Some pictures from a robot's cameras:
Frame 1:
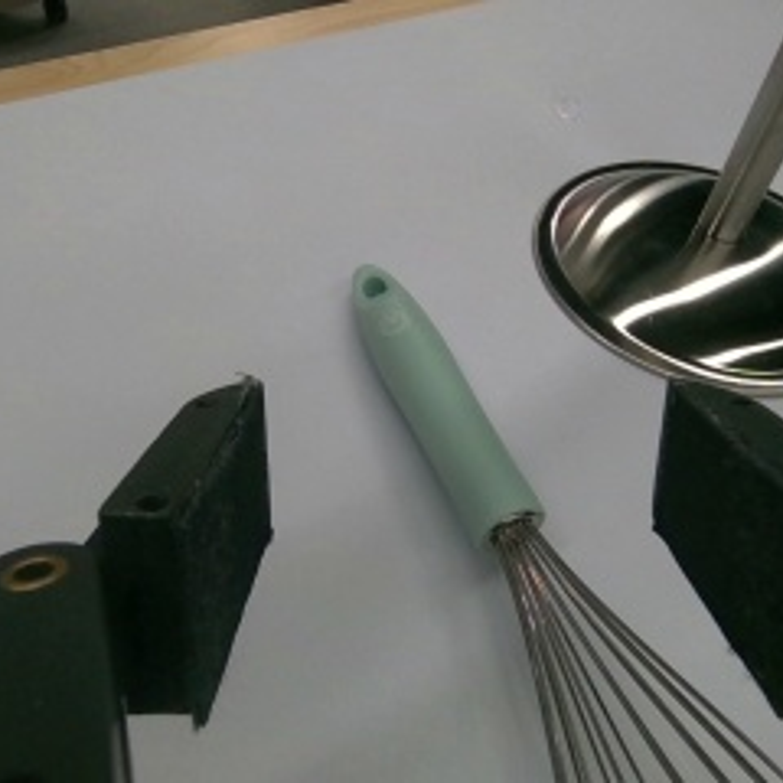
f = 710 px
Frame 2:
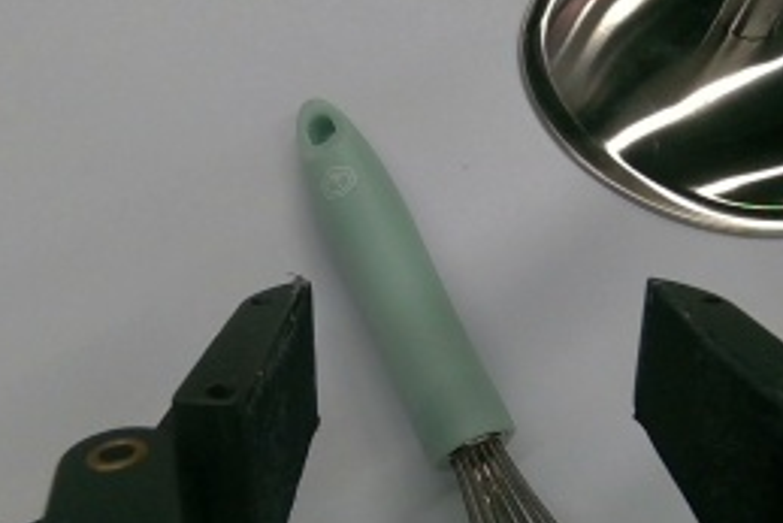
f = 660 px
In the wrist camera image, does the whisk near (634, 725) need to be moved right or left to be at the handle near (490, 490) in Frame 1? Left.
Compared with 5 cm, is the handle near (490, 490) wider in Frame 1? No.
